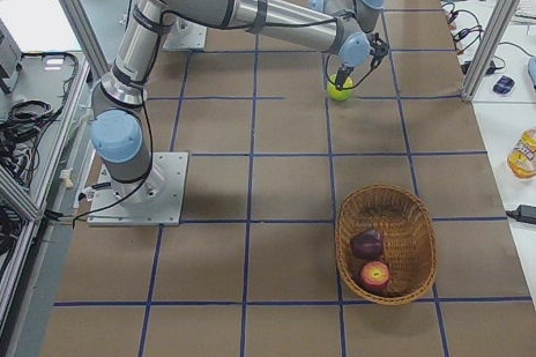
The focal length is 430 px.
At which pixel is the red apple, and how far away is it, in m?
(376, 275), 1.009 m
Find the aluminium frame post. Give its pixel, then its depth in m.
(503, 22), 1.175 m
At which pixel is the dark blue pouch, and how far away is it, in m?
(505, 84), 1.521 m
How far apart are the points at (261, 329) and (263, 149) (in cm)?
56.9
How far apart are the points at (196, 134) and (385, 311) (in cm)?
78.6
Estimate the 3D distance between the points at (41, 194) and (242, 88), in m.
1.211
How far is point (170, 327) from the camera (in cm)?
103.3
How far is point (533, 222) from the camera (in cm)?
126.2
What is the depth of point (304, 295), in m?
1.072
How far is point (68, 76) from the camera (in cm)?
244.8
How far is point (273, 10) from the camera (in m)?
0.871
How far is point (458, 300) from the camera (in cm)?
105.9
